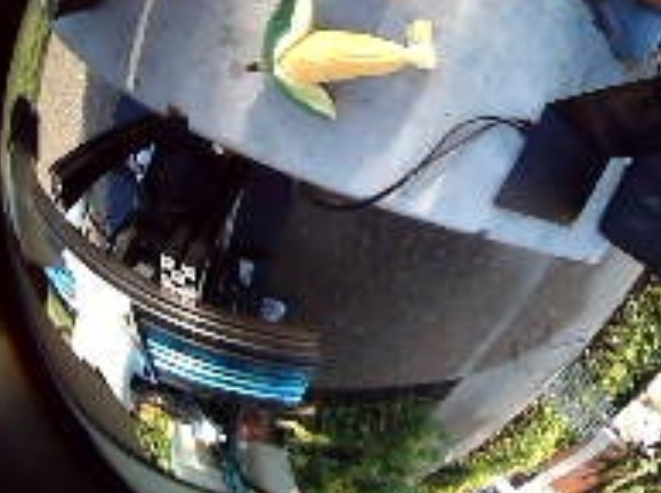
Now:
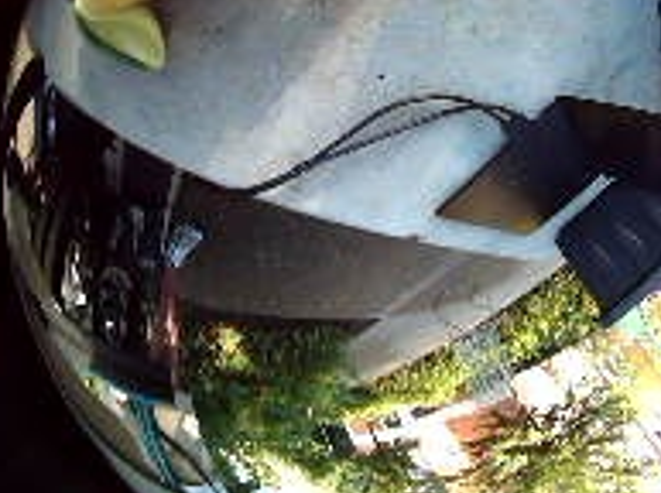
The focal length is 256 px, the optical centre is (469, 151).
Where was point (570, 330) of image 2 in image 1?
[657, 350]
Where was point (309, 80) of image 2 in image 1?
[412, 121]
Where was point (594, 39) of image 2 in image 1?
[557, 63]
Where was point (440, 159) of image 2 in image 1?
[488, 161]
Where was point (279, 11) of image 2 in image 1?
[395, 88]
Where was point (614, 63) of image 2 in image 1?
[580, 73]
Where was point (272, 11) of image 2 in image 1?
[391, 88]
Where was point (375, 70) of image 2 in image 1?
[444, 110]
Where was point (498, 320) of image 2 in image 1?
[582, 359]
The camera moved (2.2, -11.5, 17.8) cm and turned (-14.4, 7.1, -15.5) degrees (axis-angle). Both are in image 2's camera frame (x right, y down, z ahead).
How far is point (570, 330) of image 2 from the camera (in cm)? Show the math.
Same point in image 1: (657, 350)
Lens distortion: too large to triangulate
Estimated depth ≈ 345.8 cm
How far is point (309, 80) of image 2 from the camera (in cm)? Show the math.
Same point in image 1: (412, 121)
Lens distortion: too large to triangulate
Estimated depth ≈ 18.5 cm
